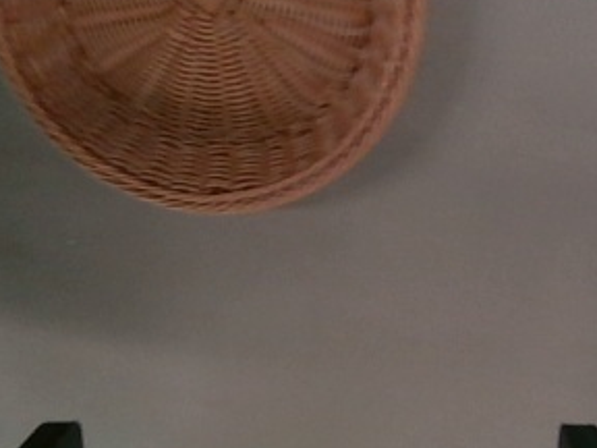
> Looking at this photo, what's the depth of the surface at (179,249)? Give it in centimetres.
Approximately 65.3 cm
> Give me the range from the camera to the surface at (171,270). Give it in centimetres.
Approximately 66.3 cm
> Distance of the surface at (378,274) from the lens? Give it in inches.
Approximately 24.5 in
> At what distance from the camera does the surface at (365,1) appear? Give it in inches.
Approximately 20.6 in
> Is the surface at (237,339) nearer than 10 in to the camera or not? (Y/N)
N
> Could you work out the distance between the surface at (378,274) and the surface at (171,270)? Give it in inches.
Approximately 6.6 in
